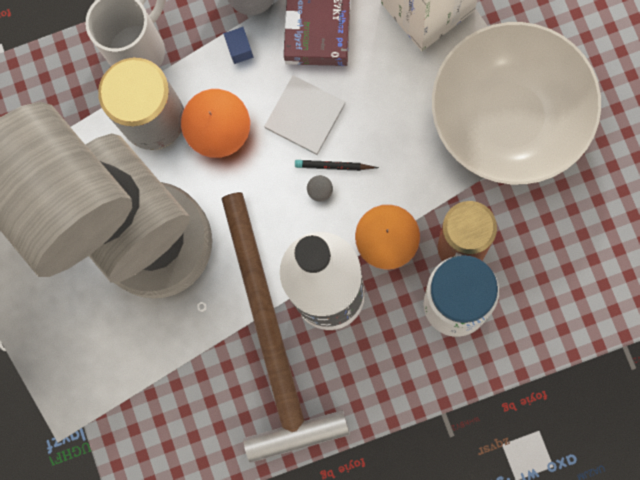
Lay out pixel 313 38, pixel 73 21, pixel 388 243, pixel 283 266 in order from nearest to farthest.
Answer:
pixel 283 266 → pixel 388 243 → pixel 313 38 → pixel 73 21

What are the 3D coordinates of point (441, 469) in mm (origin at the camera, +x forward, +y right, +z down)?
(1938, 203, 383)

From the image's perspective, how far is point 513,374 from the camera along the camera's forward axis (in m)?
1.247

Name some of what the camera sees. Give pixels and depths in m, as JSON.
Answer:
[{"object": "hammer", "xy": [273, 351], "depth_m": 1.239}, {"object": "ball", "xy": [319, 188], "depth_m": 1.262}]

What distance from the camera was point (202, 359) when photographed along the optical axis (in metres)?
1.269

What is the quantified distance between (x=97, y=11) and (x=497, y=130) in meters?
0.455

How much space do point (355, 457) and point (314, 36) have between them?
2.911 ft

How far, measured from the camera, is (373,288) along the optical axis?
1271 mm

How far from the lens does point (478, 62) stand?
1.284m

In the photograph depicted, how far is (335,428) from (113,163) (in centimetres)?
37.3

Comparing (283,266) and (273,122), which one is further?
(273,122)

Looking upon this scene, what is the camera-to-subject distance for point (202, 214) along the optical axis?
4.139 ft

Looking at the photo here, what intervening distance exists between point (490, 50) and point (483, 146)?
106 mm

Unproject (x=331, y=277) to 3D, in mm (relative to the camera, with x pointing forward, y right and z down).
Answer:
(1039, 10, 34)

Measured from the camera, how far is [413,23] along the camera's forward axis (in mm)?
1259

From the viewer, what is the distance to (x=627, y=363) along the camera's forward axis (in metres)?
1.950

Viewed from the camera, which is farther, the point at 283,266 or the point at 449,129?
the point at 449,129

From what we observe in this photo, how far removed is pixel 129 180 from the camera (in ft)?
3.438
